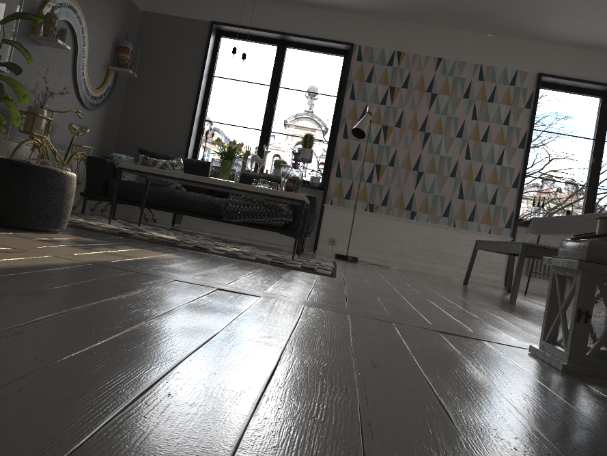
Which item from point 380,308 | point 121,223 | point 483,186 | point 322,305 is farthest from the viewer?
point 483,186

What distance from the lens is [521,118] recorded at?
23.9ft

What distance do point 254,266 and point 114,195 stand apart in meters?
1.67

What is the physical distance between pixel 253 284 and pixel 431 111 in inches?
212

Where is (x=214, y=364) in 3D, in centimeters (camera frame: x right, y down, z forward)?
(-16, 25, 111)

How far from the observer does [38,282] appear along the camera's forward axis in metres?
1.62

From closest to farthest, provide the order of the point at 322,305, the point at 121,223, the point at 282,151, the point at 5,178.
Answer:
the point at 322,305, the point at 5,178, the point at 121,223, the point at 282,151

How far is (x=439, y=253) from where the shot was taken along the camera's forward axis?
24.1 feet

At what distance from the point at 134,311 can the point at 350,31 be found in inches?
260

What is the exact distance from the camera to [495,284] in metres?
7.28

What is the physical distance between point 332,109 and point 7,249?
37121 millimetres

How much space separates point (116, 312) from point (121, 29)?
6497 mm

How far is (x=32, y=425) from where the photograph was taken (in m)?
0.68

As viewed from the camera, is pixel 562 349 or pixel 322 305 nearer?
pixel 562 349

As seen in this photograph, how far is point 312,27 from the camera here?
293 inches

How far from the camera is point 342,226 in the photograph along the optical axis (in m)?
7.40

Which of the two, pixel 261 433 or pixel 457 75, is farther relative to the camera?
pixel 457 75

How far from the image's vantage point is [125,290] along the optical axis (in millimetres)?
1730

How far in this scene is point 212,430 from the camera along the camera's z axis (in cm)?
78

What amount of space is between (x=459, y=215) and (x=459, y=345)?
5.62m

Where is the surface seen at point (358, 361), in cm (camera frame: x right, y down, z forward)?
(12, 30, 137)

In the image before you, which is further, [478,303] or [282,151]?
[282,151]

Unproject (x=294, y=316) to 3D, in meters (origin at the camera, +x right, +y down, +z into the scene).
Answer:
(-0.03, 0.27, 1.85)
